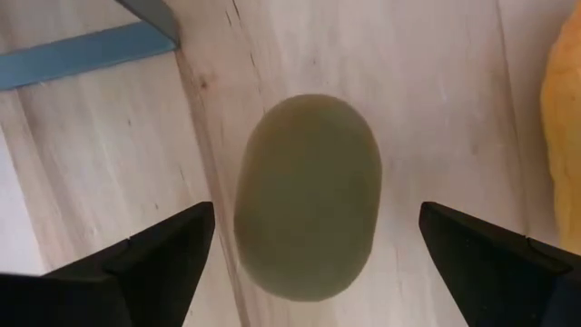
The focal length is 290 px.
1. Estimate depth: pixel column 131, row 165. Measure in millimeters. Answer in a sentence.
Seen from the camera, pixel column 131, row 165 lies at a depth of 137 mm.
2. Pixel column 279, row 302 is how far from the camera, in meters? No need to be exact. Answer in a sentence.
The range from the camera to pixel column 279, row 302 is 0.14 m.
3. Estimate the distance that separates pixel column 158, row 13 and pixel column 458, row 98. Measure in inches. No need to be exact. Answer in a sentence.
Between pixel column 158, row 13 and pixel column 458, row 98, the distance is 5 in.
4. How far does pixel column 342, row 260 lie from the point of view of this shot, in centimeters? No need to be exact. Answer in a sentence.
In camera coordinates, pixel column 342, row 260 has a depth of 10 cm.
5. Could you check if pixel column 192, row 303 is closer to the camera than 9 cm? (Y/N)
N
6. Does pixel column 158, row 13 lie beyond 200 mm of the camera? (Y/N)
N
